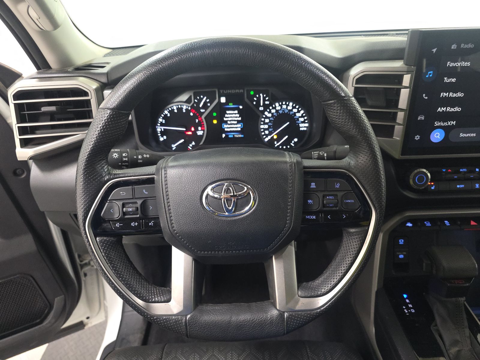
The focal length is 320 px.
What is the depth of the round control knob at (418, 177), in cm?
53.5
